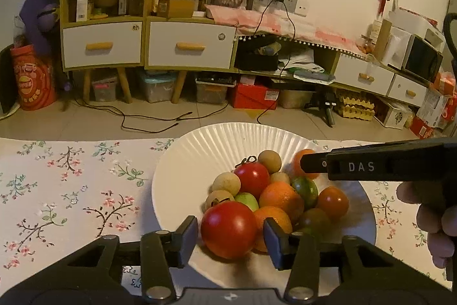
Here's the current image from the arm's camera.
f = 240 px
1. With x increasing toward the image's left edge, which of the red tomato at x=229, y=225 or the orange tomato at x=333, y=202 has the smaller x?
the orange tomato
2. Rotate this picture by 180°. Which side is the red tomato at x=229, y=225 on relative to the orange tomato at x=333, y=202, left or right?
right
